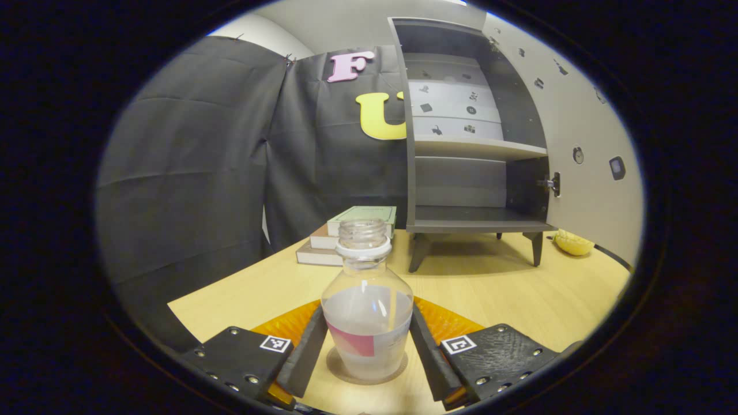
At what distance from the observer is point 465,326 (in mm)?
84

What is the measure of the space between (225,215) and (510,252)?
3.700 feet

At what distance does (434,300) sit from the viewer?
29.9 cm

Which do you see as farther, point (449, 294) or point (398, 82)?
point (398, 82)

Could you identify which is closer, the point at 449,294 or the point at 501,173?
the point at 449,294

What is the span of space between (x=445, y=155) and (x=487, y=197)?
247 millimetres

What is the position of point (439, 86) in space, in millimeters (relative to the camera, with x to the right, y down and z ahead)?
(283, -565, 540)

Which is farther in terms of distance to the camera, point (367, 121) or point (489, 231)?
point (367, 121)

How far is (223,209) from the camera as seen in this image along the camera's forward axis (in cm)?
64.0

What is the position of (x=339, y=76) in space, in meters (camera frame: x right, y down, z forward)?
(-0.163, -0.863, 0.776)

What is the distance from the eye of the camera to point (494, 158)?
47.8cm

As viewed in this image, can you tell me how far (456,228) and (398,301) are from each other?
296 mm

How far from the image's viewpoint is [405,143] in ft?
2.46

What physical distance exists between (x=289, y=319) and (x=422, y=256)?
1.247 feet

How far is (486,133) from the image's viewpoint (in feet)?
1.74

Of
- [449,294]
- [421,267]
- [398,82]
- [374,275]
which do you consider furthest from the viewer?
[398,82]

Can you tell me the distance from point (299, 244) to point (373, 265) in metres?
0.59

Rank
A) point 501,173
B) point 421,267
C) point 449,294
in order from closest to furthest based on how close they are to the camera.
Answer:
point 449,294 < point 421,267 < point 501,173

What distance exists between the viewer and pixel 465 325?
3.35 inches

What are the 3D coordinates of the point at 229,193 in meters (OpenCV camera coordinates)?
(-0.635, -0.087, 0.668)

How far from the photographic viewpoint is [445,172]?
1.929 feet

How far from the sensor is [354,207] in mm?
726

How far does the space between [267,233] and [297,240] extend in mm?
184
